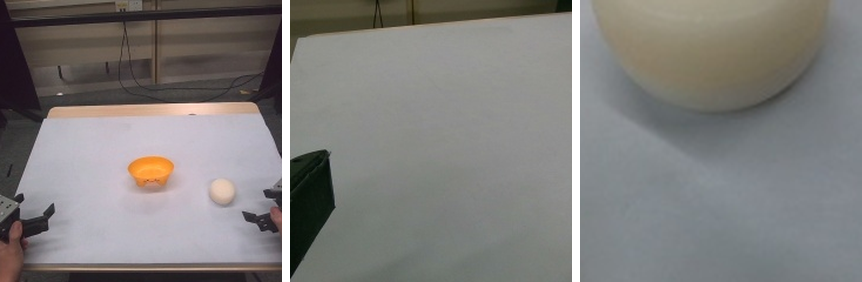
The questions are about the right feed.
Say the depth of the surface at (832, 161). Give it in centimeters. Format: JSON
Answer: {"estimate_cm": 14.0}
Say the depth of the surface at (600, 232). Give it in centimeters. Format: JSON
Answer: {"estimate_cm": 13.8}
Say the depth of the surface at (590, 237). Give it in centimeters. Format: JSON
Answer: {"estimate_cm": 13.8}
